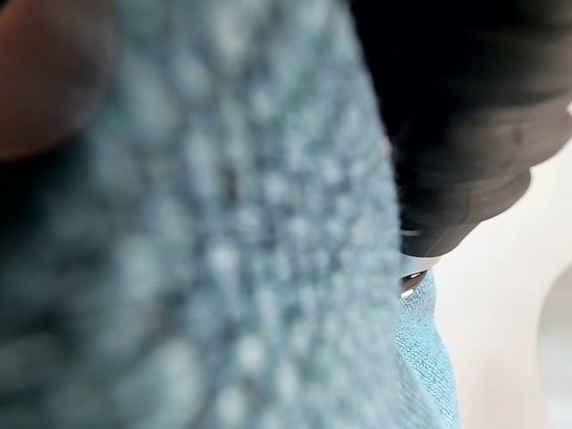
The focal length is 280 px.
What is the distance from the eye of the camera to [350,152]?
49mm

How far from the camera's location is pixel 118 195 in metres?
0.045

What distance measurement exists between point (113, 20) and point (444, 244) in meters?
0.082

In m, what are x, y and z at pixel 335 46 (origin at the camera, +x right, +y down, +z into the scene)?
(0.007, -0.028, 0.043)

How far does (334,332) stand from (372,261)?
0.017 m

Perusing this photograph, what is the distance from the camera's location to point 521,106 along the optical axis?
0.143ft

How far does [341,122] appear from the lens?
0.047 m

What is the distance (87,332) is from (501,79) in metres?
0.072

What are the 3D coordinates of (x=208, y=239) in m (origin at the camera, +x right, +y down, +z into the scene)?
(-0.015, 0.002, 0.051)

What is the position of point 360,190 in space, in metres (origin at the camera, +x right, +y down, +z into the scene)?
(0.013, -0.007, 0.052)

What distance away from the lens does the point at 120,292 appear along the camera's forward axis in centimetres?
4.4

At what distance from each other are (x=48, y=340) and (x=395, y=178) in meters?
0.069

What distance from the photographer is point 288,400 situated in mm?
40

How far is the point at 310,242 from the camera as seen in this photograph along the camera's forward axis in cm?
4.6

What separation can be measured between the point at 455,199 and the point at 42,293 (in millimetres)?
75

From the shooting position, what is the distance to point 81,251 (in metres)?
0.043

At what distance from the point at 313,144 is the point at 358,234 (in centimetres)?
1.9

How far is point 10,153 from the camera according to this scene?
0.132 ft
